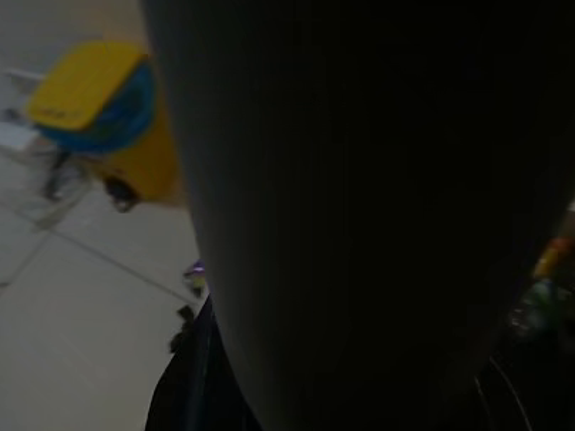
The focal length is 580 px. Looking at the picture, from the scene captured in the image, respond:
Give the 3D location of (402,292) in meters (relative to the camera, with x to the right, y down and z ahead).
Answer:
(0.010, 0.007, 0.052)

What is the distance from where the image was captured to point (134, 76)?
85.0 cm

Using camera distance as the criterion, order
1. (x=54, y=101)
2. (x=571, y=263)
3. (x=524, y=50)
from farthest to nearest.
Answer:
1. (x=54, y=101)
2. (x=571, y=263)
3. (x=524, y=50)

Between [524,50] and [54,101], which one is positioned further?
[54,101]

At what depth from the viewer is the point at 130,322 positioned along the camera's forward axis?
815mm

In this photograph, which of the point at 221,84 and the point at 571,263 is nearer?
the point at 221,84

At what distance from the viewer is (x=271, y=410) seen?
6.3 cm

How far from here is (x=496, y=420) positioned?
0.219ft

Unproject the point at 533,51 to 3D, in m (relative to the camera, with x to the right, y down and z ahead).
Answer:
(0.017, -0.011, 0.038)

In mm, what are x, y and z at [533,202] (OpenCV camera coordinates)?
(20, -1, 47)

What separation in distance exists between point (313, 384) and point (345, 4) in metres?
0.039

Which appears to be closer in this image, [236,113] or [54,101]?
[236,113]

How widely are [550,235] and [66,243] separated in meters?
0.982

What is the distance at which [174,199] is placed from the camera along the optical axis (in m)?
0.934

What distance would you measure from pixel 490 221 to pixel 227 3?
2.7 centimetres

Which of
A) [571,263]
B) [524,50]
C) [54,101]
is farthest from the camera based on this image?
[54,101]

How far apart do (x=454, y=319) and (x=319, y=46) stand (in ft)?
0.101

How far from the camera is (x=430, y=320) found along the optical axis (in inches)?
2.15

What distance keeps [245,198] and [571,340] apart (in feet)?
1.979

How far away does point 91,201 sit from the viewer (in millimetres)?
993

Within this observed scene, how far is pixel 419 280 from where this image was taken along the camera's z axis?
51mm

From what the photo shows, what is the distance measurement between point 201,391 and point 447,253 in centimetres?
3.4

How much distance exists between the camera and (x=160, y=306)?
0.815 metres
